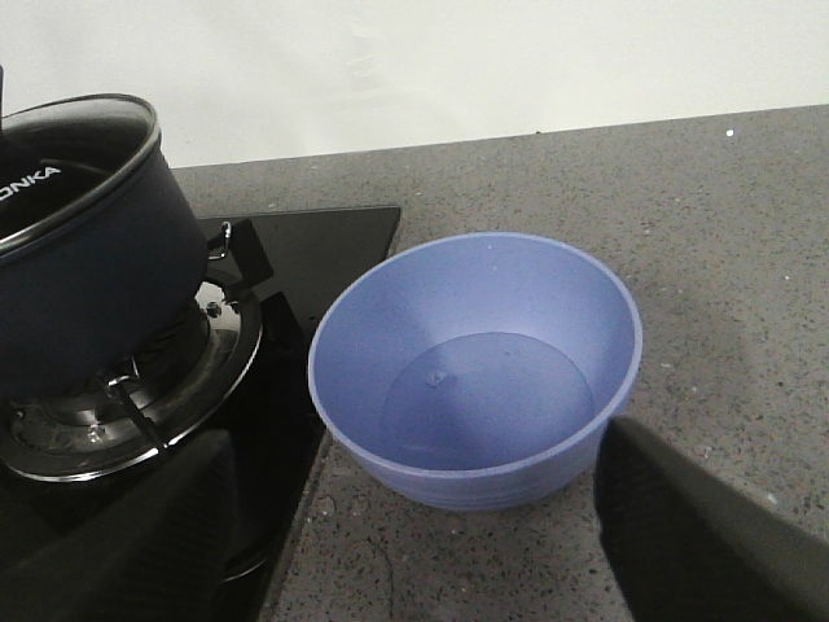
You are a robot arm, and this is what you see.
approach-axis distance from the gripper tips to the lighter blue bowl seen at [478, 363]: 21.4 cm
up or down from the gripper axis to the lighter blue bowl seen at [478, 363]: down
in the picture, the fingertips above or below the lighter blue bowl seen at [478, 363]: below
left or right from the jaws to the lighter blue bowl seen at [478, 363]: right
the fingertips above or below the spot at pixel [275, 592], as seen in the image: above
